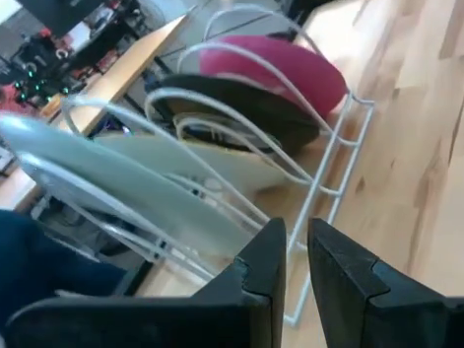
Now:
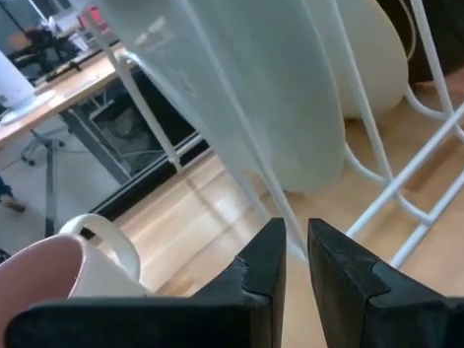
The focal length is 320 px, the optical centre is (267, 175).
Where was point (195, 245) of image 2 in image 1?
hidden
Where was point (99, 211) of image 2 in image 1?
hidden
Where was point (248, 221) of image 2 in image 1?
hidden
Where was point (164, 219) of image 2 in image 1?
hidden
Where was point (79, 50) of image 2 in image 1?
[0, 157]
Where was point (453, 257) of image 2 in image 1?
hidden
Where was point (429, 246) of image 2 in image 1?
hidden
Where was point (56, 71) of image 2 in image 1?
out of view
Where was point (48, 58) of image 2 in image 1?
out of view
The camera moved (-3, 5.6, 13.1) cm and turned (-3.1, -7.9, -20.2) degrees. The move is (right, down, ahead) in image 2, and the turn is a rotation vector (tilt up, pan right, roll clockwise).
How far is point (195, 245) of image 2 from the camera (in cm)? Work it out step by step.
Match in image 1: hidden, so can't triangulate
Estimated depth ≈ 26.6 cm
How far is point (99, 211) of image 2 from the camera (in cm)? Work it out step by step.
Match in image 1: hidden, so can't triangulate
Estimated depth ≈ 34.5 cm
